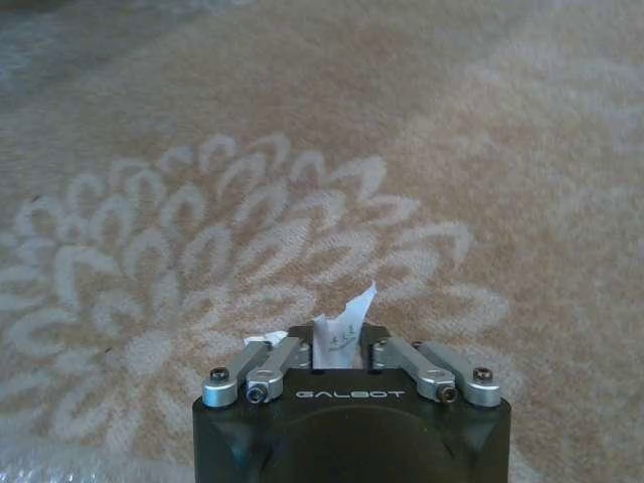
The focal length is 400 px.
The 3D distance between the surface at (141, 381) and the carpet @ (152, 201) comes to 16.2 centimetres.
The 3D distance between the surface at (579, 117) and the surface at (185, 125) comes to 37.6 centimetres.
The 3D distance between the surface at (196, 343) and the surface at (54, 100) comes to 40.7 centimetres.
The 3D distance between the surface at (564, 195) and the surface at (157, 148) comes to 36.2 centimetres.
